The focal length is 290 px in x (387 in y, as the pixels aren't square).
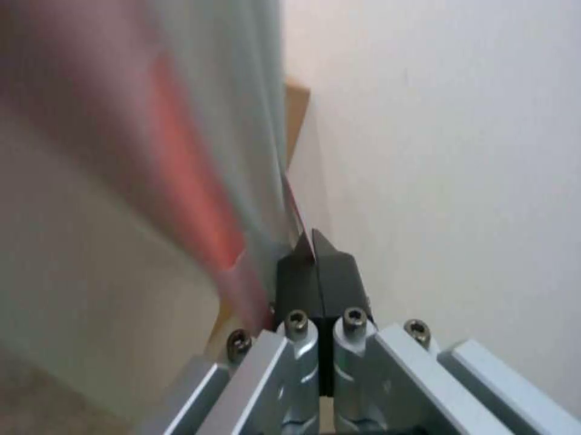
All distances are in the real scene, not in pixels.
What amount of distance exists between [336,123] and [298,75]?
118 mm

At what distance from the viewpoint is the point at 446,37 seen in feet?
1.838

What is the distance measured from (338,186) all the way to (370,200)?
0.076 m

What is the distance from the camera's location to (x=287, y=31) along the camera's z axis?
642 millimetres

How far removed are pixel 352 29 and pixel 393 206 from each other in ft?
0.970

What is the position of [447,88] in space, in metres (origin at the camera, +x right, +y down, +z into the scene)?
(0.309, -0.195, 0.577)

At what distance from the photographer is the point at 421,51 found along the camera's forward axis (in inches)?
22.75

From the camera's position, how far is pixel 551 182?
21.74 inches

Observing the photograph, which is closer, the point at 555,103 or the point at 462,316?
the point at 555,103

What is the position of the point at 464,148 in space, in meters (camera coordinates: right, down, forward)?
(0.348, -0.107, 0.586)

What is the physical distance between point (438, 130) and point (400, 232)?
178mm

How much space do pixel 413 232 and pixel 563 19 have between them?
37.3 centimetres

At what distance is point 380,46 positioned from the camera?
599 mm

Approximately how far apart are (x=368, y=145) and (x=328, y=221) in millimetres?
160

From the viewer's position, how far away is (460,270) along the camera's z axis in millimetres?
632

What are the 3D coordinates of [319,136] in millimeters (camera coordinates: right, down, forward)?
(66, -143, 674)

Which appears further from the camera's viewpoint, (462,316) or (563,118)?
(462,316)

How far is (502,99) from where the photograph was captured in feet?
1.809

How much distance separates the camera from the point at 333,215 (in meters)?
0.699

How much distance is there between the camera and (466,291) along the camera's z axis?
63.6 cm
